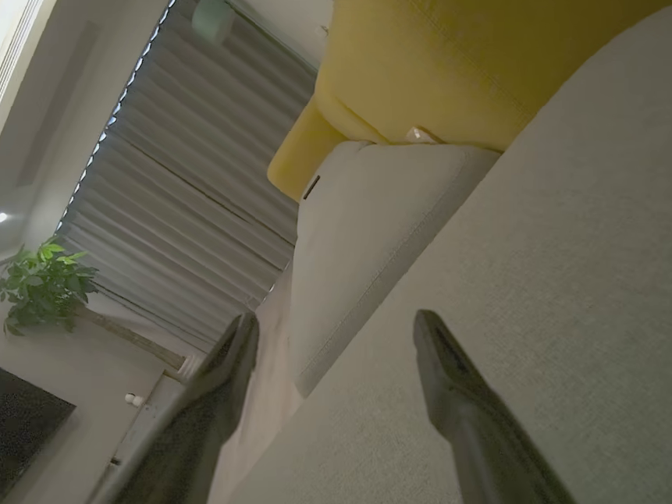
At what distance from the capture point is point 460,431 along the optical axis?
7.2cm

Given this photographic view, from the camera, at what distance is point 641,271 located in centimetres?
19.9

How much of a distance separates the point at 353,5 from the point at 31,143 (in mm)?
3691

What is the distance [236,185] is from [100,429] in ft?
7.720

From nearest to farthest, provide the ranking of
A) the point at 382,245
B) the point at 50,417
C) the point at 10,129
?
1. the point at 382,245
2. the point at 50,417
3. the point at 10,129

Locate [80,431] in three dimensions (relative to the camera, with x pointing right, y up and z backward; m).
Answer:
(-1.782, -1.244, -2.510)

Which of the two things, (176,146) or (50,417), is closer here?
(50,417)

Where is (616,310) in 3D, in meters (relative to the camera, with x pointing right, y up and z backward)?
(0.145, -0.030, -0.196)

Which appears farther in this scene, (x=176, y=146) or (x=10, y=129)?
(x=176, y=146)

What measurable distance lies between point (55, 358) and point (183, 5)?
3.063 m

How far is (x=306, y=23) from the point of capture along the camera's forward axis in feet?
7.521

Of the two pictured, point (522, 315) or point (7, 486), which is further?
point (7, 486)

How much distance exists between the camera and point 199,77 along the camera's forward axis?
3510 mm

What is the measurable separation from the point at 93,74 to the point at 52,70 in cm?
46.4

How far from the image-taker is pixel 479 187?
455 mm

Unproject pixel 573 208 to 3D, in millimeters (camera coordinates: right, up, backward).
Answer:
(165, 30, -273)

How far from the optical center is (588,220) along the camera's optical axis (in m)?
0.253

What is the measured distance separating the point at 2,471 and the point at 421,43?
9.275ft

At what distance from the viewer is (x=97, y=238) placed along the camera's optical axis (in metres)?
3.811

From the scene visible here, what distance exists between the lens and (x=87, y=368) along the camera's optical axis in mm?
2990

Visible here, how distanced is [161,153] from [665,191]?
3965 millimetres

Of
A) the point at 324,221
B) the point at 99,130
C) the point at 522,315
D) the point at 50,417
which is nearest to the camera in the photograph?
the point at 522,315

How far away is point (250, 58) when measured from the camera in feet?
11.459
